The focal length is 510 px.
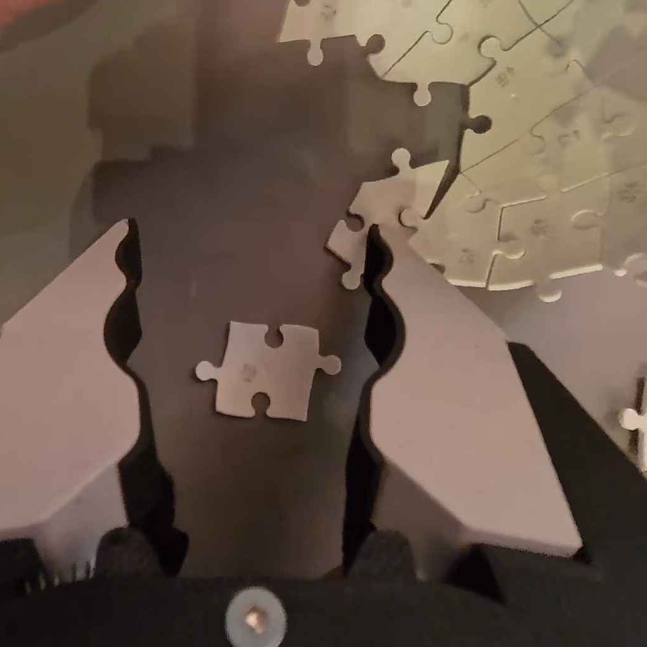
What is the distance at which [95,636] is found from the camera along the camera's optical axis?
4.9 cm

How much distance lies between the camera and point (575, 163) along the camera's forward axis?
0.478 feet

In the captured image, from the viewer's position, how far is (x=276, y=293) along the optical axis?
15.5 cm

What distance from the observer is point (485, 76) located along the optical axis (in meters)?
0.15

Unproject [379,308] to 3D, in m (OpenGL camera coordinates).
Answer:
(0.011, 0.004, -0.107)

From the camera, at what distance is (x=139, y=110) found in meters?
0.15

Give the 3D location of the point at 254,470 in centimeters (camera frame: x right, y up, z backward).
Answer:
(-2.1, -4.2, -15.2)

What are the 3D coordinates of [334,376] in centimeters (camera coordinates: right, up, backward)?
(0.2, -1.5, -15.5)

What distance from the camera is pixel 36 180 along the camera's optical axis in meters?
0.15

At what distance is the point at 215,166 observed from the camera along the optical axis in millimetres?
155

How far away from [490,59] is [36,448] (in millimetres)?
156

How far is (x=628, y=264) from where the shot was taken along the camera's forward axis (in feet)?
0.44

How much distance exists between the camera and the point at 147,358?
151mm
